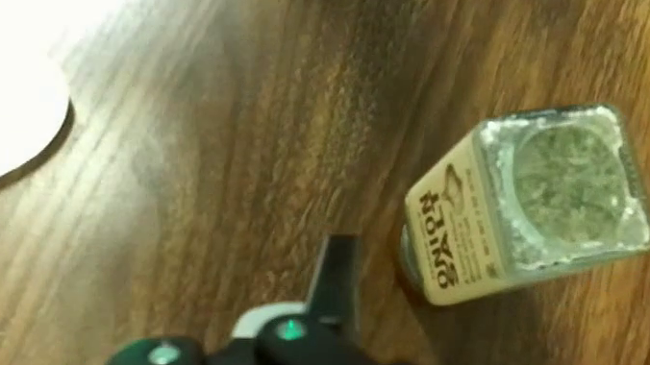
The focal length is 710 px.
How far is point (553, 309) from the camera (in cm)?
28.0
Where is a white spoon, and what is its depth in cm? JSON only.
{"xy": [5, 101], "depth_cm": 23.7}
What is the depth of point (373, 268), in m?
0.27
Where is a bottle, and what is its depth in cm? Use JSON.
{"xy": [526, 208], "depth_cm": 17.2}
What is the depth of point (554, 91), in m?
0.30
